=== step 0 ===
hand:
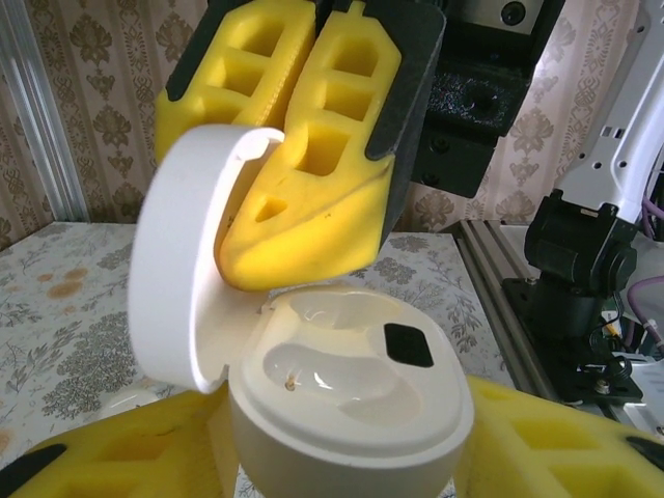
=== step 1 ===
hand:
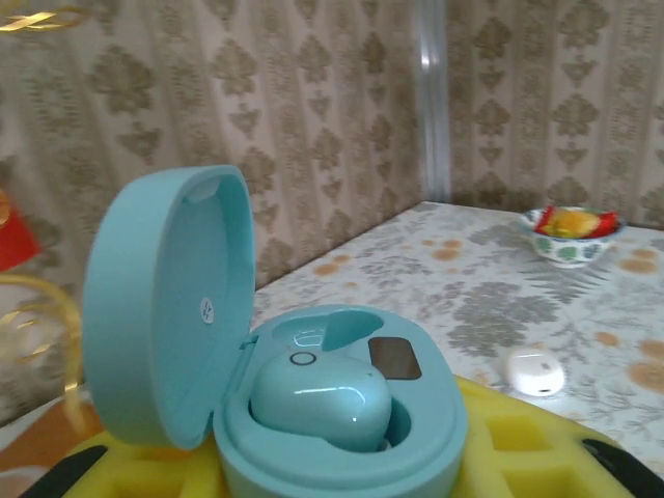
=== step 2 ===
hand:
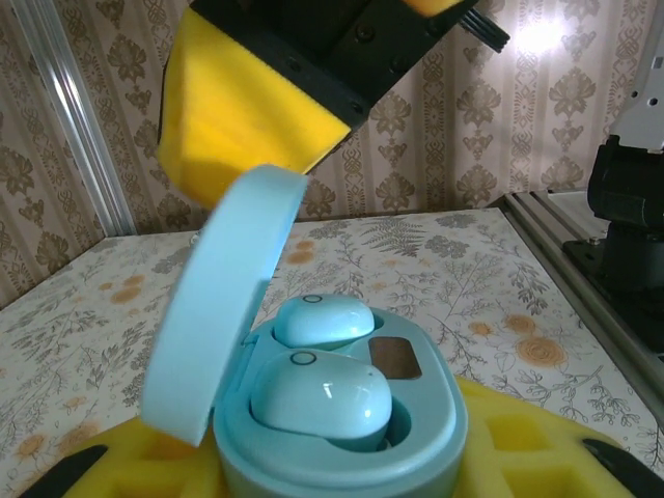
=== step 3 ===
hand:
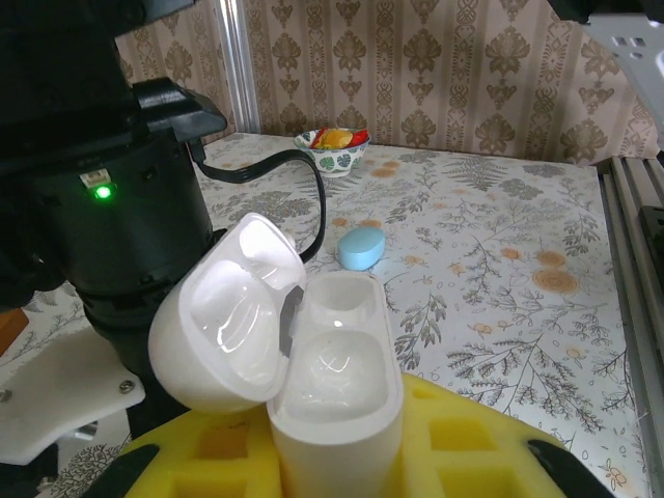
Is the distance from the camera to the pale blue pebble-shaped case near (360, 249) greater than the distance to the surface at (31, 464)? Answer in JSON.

{"answer": true}

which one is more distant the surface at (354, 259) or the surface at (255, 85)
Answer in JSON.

{"answer": "surface at (255, 85)"}

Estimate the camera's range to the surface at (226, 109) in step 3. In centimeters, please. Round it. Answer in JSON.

{"answer_cm": 89}

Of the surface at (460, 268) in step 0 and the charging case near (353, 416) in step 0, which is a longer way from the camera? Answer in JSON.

{"answer": "surface at (460, 268) in step 0"}

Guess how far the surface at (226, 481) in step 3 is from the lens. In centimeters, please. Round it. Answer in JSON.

{"answer_cm": 5}

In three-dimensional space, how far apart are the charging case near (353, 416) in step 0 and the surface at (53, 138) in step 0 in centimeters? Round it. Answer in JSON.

{"answer_cm": 84}

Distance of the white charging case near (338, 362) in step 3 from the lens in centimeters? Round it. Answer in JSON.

{"answer_cm": 6}

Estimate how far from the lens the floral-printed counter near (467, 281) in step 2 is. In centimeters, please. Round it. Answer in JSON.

{"answer_cm": 47}

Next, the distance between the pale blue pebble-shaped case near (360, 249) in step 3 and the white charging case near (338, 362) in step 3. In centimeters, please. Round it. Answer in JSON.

{"answer_cm": 34}

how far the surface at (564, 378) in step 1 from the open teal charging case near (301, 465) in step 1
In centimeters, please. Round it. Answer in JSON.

{"answer_cm": 37}

